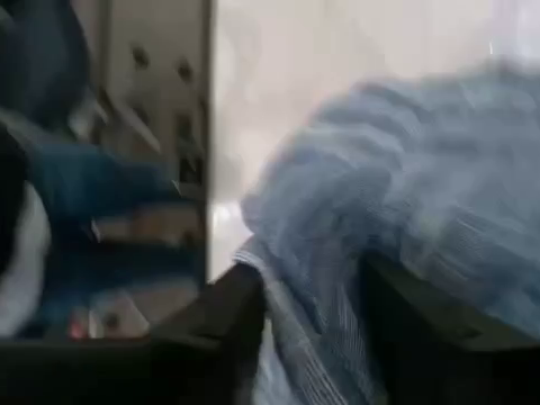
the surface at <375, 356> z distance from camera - 9.0 cm.
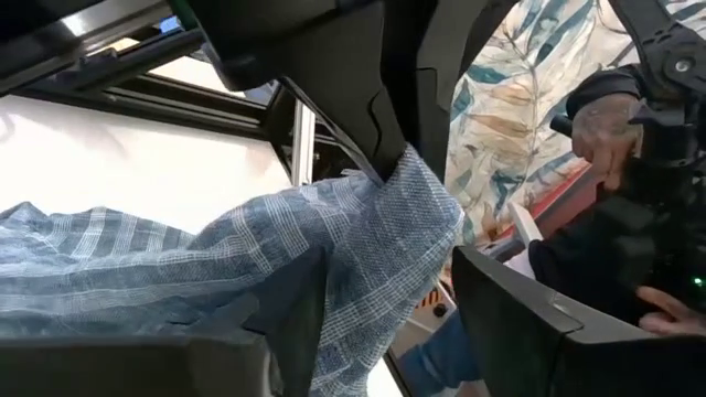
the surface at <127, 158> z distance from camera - 33.1 cm.
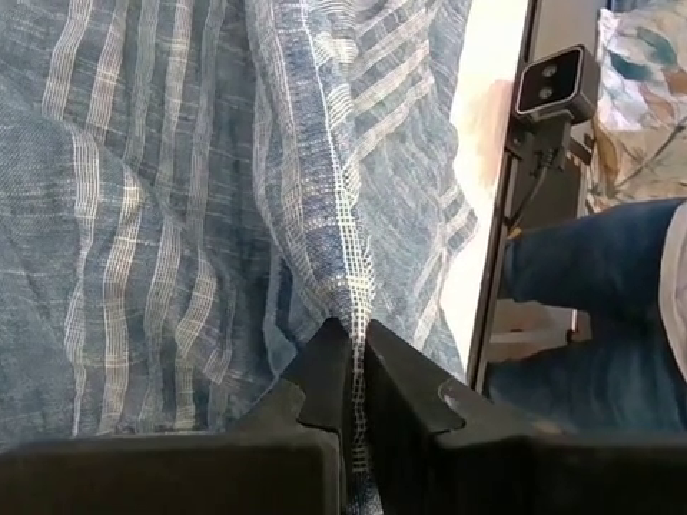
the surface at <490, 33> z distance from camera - 35.9 cm.
